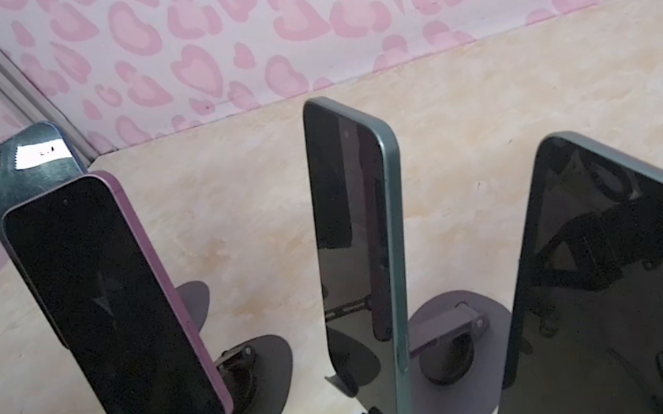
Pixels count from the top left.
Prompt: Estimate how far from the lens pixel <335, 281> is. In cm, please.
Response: about 27.1 cm

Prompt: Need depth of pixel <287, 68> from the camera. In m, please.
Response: about 0.696 m

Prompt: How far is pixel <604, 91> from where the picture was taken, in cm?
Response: about 38.0 cm

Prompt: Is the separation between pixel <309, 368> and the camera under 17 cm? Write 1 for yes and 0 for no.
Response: 0

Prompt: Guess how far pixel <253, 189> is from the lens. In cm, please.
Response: about 56.9 cm

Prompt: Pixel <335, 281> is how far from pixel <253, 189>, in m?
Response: about 0.312 m

